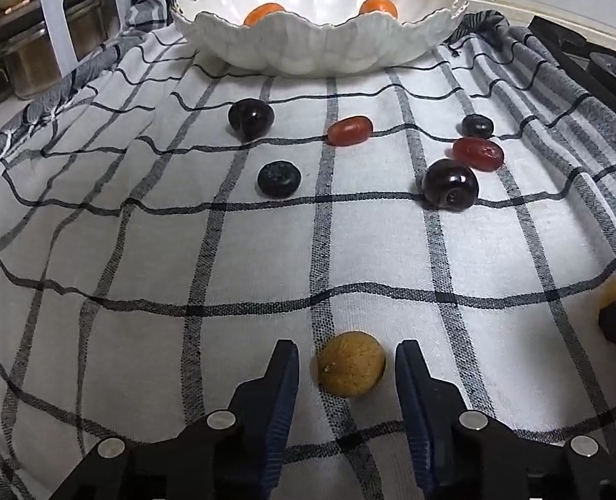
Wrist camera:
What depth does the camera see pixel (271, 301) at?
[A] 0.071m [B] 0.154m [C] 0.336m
[B]
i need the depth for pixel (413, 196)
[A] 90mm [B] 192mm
[B]
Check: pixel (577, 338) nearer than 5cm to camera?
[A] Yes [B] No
[B]
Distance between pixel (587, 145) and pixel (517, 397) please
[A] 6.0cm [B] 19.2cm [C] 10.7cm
[B]
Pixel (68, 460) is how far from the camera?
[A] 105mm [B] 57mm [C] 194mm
[A]
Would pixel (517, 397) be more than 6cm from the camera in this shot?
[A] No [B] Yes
[B]
